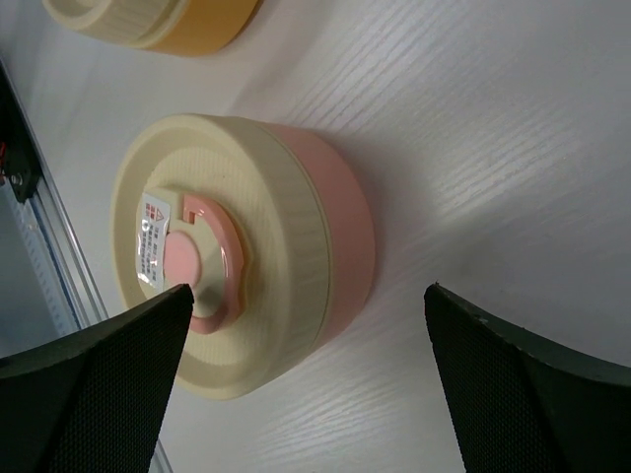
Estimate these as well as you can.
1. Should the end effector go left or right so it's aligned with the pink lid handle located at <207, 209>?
Left
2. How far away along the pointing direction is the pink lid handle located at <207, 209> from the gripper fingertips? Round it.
Around 0.02 m
